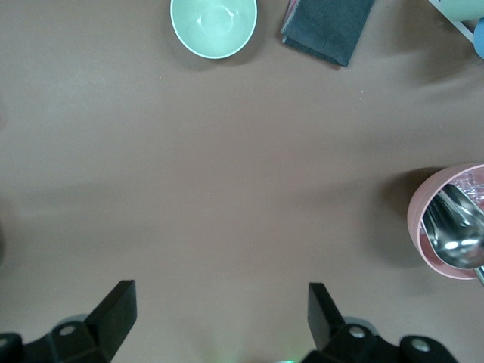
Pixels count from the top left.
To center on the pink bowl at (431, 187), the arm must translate right.
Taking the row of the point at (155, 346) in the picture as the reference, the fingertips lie above it.
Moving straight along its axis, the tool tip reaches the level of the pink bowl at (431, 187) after 0.302 m.
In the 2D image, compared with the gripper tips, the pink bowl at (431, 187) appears higher.
